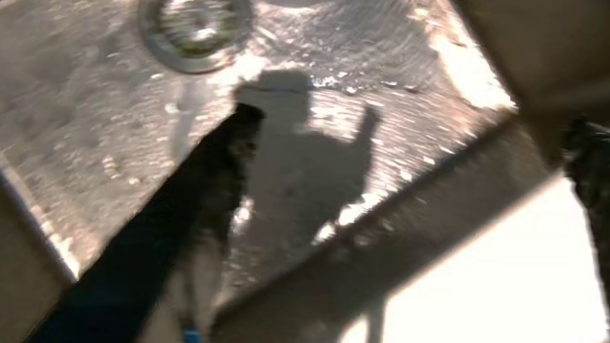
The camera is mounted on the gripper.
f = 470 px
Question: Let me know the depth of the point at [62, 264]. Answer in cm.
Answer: 49.8 centimetres.

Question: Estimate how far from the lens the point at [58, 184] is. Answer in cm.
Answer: 50.0 centimetres.

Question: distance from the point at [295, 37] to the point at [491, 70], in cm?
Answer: 21.3 centimetres.

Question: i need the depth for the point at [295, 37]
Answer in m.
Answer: 0.496 metres.

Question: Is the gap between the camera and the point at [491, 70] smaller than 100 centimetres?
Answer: Yes.

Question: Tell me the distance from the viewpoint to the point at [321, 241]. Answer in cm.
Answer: 49.7 centimetres.

